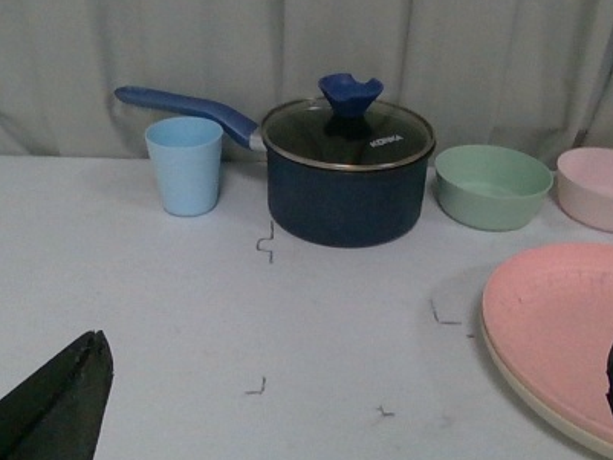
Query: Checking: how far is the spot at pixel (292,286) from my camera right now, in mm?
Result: 532 mm
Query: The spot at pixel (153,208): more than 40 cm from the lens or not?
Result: yep
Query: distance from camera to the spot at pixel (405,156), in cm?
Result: 54.6 cm
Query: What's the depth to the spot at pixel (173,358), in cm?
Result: 45.4 cm
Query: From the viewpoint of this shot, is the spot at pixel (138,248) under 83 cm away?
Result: yep
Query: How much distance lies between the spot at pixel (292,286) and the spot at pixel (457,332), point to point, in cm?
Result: 14.2 cm
